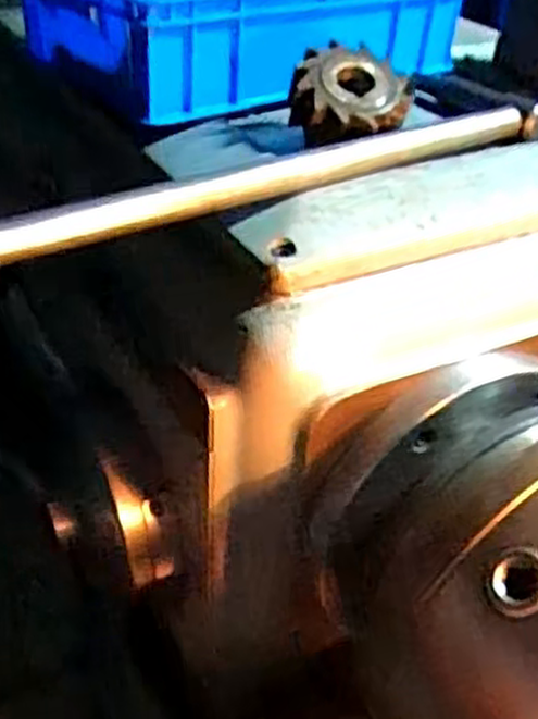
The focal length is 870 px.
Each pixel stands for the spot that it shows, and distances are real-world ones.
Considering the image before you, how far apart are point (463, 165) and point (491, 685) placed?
1.003ft

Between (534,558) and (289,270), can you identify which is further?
(289,270)

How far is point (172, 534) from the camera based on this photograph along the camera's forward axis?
1.874 feet

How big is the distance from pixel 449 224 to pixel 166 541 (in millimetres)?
272

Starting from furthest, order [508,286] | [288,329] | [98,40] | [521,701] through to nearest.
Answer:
[98,40] > [508,286] > [288,329] > [521,701]

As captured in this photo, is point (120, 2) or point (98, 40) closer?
point (120, 2)

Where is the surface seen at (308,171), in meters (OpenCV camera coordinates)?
(0.022, -0.105, 0.483)

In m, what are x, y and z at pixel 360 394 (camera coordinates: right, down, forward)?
(0.049, 0.018, 0.465)

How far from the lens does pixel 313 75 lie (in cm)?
52.1

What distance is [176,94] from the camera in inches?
21.12

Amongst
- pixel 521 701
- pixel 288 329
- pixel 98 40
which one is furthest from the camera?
pixel 98 40

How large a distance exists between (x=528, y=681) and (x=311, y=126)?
330 mm

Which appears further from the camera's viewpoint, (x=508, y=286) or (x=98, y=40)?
(x=98, y=40)

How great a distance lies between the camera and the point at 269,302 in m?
0.46

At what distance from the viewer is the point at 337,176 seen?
49.5cm

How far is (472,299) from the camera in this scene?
49.8 centimetres

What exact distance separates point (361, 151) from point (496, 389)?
0.517 ft

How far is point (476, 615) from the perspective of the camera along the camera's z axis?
0.39 m

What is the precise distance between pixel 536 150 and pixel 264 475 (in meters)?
0.28

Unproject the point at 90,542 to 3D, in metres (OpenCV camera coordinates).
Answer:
(-0.127, 0.130, 0.631)

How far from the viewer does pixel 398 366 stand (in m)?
0.47

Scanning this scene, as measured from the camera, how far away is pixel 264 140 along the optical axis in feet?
1.85

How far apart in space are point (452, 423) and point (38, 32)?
40.2 cm
